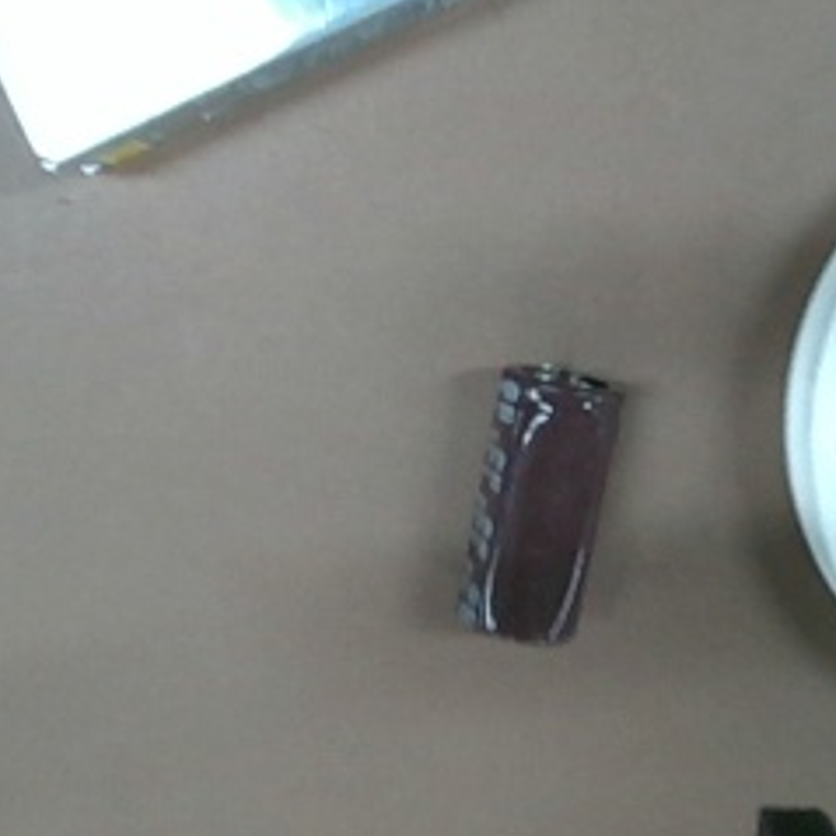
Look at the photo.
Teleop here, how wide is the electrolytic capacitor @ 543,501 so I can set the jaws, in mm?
29 mm
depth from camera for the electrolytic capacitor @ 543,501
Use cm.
31.6 cm
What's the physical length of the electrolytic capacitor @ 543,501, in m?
0.064 m
